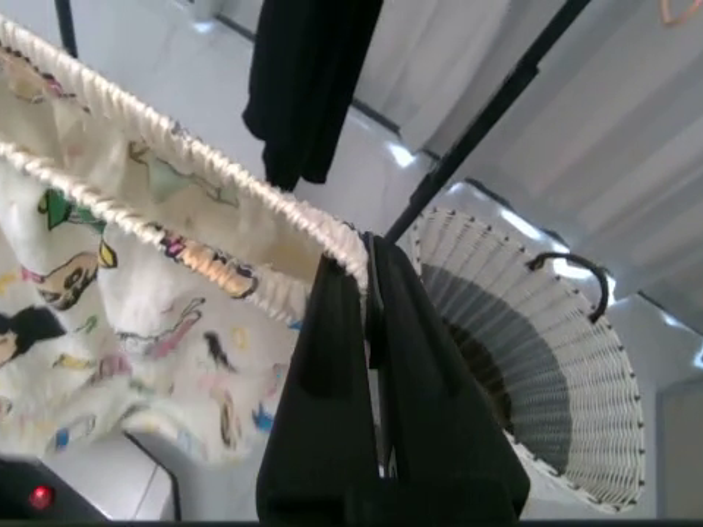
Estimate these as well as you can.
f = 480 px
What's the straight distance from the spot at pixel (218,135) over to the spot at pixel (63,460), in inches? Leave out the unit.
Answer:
36.5
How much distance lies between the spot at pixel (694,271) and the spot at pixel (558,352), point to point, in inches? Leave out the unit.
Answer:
32.2
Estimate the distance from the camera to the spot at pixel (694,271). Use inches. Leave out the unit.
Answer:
56.3
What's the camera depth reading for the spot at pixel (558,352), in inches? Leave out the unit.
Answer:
35.5
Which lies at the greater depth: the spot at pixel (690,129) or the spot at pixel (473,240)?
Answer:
spot at pixel (690,129)
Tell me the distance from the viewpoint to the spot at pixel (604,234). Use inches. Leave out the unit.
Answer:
56.8
